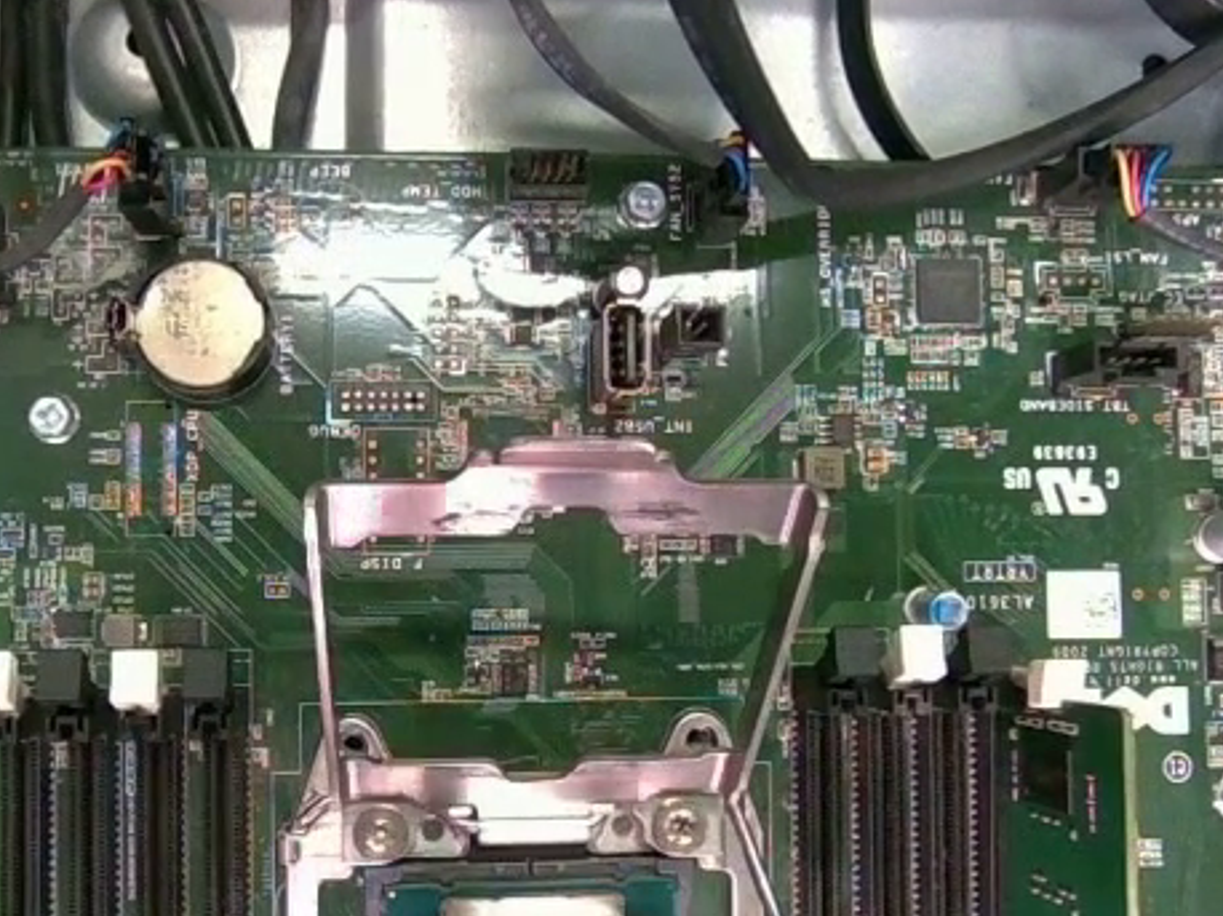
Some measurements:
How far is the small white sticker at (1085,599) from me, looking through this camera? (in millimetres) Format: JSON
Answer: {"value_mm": 178}
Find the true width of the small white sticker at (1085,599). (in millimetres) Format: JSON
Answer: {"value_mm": 13}
